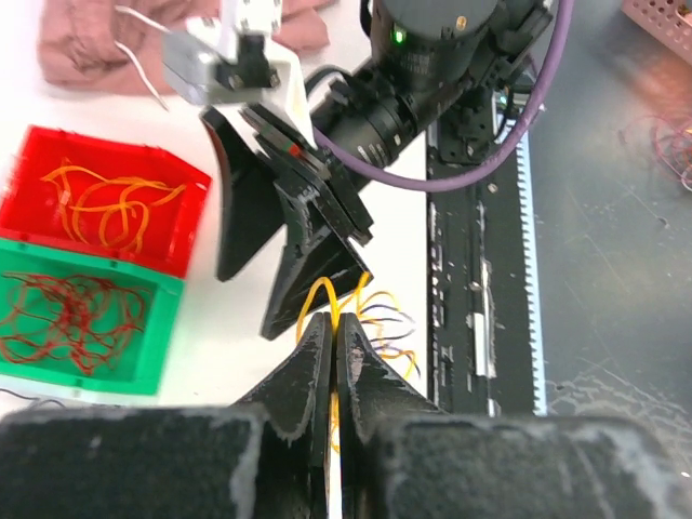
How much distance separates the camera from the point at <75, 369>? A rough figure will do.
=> 48 centimetres
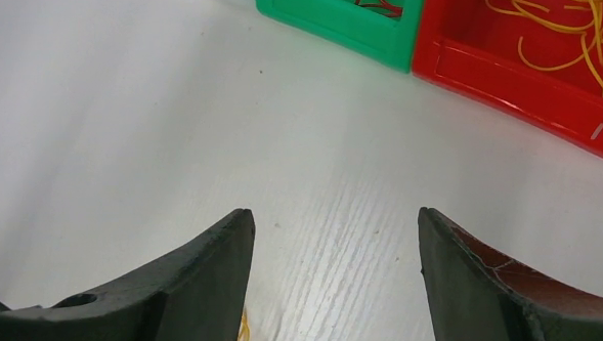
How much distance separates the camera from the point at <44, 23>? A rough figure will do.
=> 44 centimetres
